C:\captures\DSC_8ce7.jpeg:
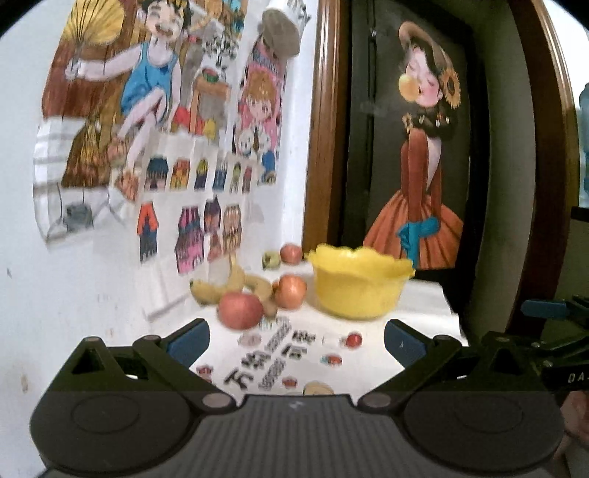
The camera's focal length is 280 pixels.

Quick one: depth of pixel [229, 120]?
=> About 47.8 cm from the camera.
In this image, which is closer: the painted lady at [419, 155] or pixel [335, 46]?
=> Pixel [335, 46], it seems.
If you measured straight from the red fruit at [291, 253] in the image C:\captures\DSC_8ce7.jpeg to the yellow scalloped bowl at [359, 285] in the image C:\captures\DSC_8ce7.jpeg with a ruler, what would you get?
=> Roughly 38.1 cm in a straight line.
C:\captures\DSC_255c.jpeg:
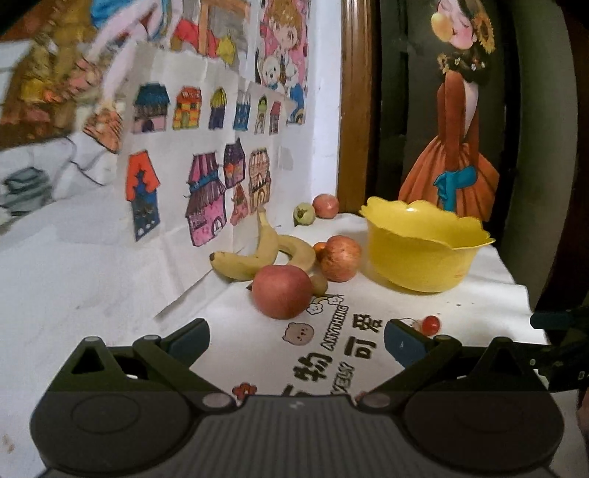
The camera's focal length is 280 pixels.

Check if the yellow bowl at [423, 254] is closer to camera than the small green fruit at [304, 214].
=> Yep.
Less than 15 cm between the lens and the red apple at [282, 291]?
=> Nope.
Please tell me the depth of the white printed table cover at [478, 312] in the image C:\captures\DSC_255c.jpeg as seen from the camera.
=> It's roughly 32.7 cm from the lens.
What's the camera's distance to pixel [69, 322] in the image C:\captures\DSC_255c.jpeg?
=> Close to 15.7 cm.
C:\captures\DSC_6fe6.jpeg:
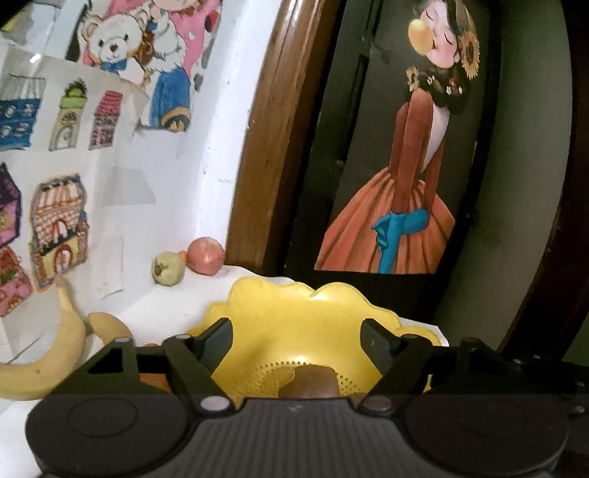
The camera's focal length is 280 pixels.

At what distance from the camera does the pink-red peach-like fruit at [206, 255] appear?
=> Somewhere near 44.0 cm.
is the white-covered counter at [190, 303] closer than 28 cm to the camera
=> Nope.
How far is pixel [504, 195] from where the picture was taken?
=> Estimated at 103.9 cm.
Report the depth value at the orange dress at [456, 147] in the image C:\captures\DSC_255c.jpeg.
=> Somewhere near 88.1 cm.
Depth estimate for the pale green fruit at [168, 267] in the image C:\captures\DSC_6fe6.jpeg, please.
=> It's about 38.1 cm away.
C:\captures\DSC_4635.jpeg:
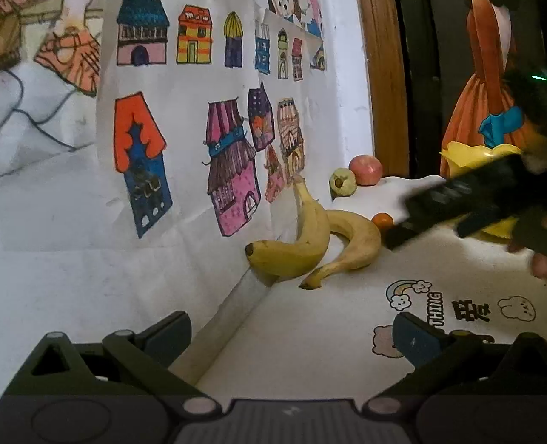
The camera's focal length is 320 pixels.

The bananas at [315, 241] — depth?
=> I'd estimate 33.6 cm.
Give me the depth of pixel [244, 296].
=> The camera is 27.5 cm from pixel [244, 296].
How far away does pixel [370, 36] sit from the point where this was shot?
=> 54.8 cm from the camera.
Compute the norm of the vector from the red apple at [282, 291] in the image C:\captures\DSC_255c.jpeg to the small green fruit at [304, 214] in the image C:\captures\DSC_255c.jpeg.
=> Straight line: 33.5 cm.
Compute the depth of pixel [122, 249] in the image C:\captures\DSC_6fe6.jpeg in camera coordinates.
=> The camera is 30.4 cm from pixel [122, 249] in the image C:\captures\DSC_6fe6.jpeg.
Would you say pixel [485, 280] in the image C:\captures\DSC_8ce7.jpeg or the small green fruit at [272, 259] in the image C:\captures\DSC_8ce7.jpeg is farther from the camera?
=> The farther one is pixel [485, 280] in the image C:\captures\DSC_8ce7.jpeg.
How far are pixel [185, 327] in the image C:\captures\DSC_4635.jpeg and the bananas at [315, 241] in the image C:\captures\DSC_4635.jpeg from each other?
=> About 22.2 cm, straight-line.
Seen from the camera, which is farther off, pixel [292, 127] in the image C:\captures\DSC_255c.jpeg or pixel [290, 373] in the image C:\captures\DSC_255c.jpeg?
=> Pixel [292, 127] in the image C:\captures\DSC_255c.jpeg is more distant.
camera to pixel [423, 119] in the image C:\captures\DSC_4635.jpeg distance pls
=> Around 78.3 cm.
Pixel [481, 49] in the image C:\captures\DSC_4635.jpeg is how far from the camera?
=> I'd estimate 71.8 cm.
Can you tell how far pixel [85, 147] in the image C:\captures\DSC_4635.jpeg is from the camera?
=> Depth: 13.3 cm.
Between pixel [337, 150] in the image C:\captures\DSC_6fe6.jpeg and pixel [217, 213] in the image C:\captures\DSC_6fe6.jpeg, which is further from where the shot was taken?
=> That would be pixel [337, 150] in the image C:\captures\DSC_6fe6.jpeg.
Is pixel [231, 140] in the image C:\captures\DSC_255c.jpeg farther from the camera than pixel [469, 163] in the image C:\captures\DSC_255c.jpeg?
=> Nope.
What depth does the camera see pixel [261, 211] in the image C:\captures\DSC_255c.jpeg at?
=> The camera is 43.8 cm from pixel [261, 211] in the image C:\captures\DSC_255c.jpeg.
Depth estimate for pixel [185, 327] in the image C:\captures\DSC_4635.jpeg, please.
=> Pixel [185, 327] in the image C:\captures\DSC_4635.jpeg sits about 13.2 cm away.
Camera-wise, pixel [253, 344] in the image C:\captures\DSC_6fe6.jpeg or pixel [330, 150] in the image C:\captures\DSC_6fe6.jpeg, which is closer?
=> Pixel [253, 344] in the image C:\captures\DSC_6fe6.jpeg is closest.
